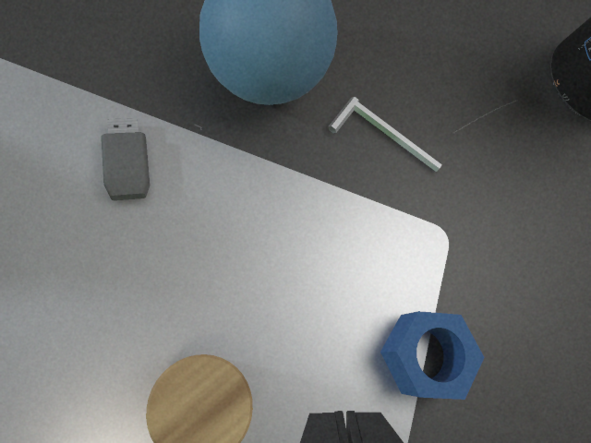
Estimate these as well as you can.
(1) the depth at the plug at (125, 160)?
Solution: Approx. 8.8 in.
(2) Measure how far pixel (47, 95) and the plug at (125, 160) are from each other.
Solution: Approx. 2.2 in.
(3) Give the range difference of the hex key at (382, 127) relative to the cylinder at (199, 402).
Solution: Approx. 3.5 in.
(4) How far does pixel (242, 353) lie from the point of view of this shot?
Solution: Approx. 8.7 in.
(5) Pick the nearer of the ball at (268, 46) and pixel (47, 95).
Solution: The ball at (268, 46).
(6) Guess how far pixel (223, 126) is from the lens.
Solution: Approx. 9.9 in.
(7) Is it more than 20 in from the camera to pixel (41, 423)? True or false?
Solution: False.
(8) How far is it from the cylinder at (199, 402) over to the nut at (454, 353)?
Solution: Approx. 4.9 in.
